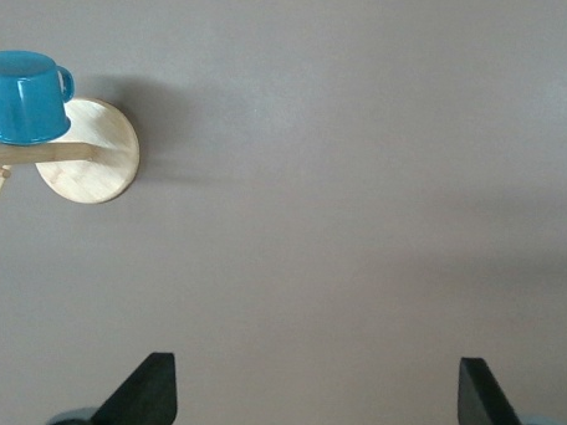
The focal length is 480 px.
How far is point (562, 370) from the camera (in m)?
0.627
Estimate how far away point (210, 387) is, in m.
0.643
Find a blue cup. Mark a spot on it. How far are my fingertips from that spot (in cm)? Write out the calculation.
Where the fingertips would meet: at (318, 385), depth ~ 16.4 cm
Blue cup: at (25, 88), depth ~ 44.0 cm
Ahead = object depth - fingertip depth = 44.0 - 16.4 = 27.6 cm
Right of the fingertips ~ -28.7 cm
Down from the fingertips ~ -16.7 cm
Total distance = sqrt(ahead**2 + right**2 + down**2) = sqrt(27.6**2 + (-28.7)**2 + (-16.7)**2) = 43.2 cm
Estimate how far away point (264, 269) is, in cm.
62.0
